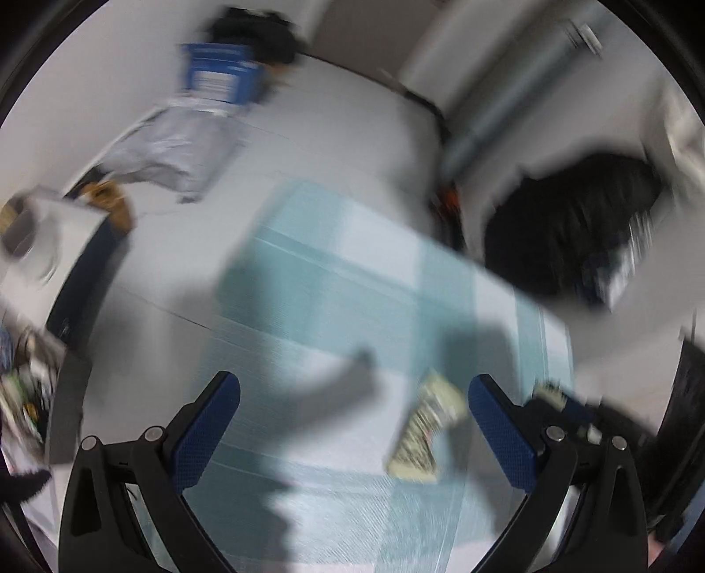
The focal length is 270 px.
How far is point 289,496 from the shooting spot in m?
0.12

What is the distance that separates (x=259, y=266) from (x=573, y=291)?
51.4cm

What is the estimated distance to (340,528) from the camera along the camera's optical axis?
121mm

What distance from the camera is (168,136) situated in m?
0.51

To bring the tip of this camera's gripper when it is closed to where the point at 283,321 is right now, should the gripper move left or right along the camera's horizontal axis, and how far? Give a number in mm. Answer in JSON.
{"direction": "left", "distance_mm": 41}

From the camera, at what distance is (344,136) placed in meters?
1.03

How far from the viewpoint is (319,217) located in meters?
0.21

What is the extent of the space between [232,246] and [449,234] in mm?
742

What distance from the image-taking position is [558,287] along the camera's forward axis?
38.8 cm

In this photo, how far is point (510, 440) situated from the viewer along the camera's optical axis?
0.07 metres

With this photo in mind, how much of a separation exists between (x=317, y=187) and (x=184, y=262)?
1.609ft

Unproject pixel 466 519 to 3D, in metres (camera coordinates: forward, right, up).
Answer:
(0.150, 0.091, -0.174)

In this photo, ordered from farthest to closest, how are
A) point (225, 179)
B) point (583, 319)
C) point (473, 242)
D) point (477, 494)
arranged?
point (473, 242), point (225, 179), point (583, 319), point (477, 494)

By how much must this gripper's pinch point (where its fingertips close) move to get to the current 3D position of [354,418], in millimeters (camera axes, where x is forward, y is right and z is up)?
(25, 2, -37)

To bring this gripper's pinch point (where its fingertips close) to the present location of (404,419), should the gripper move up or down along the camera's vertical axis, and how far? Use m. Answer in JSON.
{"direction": "down", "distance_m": 0.044}

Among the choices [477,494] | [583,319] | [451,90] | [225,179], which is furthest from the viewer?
[451,90]

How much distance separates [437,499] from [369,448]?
0.239ft

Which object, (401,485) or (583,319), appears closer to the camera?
(401,485)

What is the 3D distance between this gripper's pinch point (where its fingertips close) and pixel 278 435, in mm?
56

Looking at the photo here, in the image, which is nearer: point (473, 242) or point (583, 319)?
point (583, 319)

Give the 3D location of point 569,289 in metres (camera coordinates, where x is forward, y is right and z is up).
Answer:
(0.383, 0.399, 0.021)

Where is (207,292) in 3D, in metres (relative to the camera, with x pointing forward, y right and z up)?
(0.549, -0.323, 0.020)

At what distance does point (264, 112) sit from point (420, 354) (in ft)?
3.84

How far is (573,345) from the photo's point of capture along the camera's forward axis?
0.41 metres

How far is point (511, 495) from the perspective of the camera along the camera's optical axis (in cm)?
17.5

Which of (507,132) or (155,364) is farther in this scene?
(507,132)

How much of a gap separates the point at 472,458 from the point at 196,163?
29.78 inches
